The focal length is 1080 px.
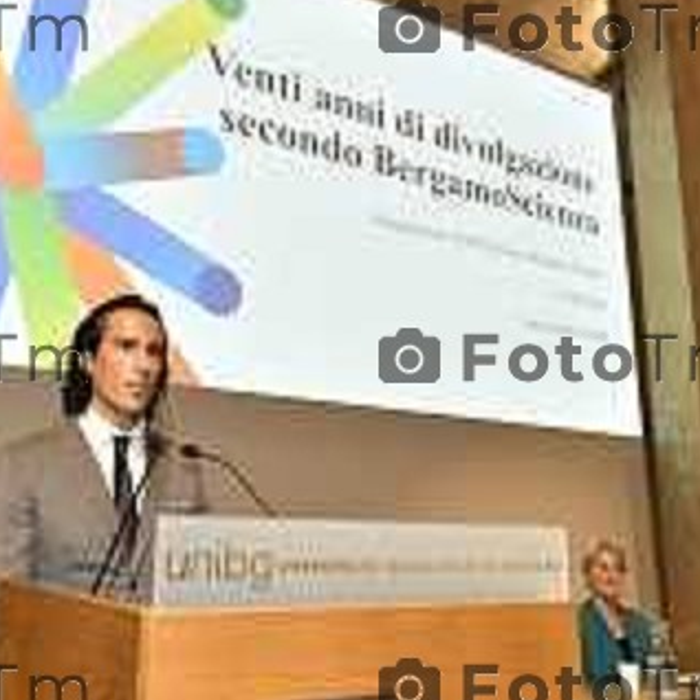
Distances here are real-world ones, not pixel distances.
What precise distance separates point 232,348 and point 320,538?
201cm

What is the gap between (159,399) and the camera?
12.5 feet

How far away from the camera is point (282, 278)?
3.95 metres

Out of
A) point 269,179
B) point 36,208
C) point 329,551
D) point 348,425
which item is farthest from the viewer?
point 348,425

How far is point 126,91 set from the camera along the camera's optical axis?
3.62 m

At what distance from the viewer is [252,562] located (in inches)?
68.4

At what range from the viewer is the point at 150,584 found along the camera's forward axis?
1.64 m

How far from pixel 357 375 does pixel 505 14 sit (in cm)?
336

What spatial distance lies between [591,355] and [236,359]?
1.85 metres

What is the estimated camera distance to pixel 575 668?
6.77 ft

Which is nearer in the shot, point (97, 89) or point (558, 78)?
point (97, 89)

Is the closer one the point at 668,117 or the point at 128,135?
the point at 128,135

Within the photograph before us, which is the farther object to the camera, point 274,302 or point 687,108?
point 687,108

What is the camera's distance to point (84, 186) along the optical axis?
3457mm

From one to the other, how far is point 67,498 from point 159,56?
1583mm

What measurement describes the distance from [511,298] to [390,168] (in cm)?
77

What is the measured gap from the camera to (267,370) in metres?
3.87

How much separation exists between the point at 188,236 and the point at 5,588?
5.92 ft

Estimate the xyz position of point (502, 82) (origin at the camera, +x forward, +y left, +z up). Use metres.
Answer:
(4.80, -0.68, 1.19)

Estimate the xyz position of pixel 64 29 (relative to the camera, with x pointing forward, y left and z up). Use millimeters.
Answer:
(3513, 954, 1072)

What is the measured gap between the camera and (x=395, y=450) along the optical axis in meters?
4.87

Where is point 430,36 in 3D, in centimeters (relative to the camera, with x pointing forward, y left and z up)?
(459, -34, 134)

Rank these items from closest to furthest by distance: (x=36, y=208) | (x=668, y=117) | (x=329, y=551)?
(x=329, y=551) < (x=36, y=208) < (x=668, y=117)
